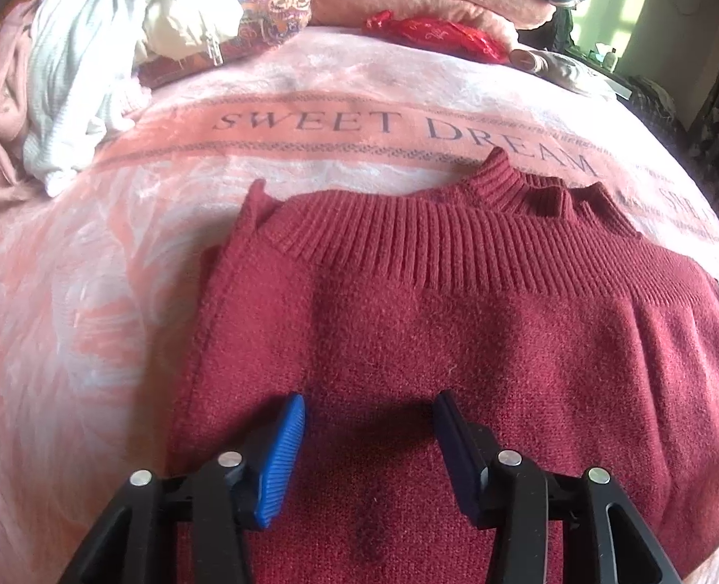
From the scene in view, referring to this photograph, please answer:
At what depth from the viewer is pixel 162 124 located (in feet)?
0.918

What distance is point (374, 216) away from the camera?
16.4 centimetres

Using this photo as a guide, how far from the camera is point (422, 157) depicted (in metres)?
0.232

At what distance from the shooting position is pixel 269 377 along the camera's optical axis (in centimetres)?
11.5

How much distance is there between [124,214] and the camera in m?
0.199

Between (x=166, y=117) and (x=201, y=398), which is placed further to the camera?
(x=166, y=117)

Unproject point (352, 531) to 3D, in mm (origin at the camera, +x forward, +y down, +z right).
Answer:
(87, 83, -3)

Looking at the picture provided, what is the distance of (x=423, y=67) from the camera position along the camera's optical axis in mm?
383

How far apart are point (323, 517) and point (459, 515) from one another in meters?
0.049

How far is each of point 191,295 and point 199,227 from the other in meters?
0.053

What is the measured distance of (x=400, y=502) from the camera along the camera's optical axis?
0.093m

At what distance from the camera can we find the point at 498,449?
2.99 inches

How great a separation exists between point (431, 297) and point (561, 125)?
1.208 feet

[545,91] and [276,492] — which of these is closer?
[276,492]

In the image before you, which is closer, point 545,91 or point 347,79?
point 347,79

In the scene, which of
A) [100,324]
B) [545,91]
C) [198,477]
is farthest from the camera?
[545,91]

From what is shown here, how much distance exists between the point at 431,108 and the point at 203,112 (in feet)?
0.823

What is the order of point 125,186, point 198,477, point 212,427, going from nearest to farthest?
point 198,477 < point 212,427 < point 125,186

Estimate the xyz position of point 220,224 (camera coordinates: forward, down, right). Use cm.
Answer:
(18.9, -4.5, -9.1)

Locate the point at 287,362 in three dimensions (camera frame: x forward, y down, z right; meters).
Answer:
(0.120, 0.028, -0.029)

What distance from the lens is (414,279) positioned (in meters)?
0.145

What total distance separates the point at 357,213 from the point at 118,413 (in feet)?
0.555

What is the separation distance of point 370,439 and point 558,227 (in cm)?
16.9
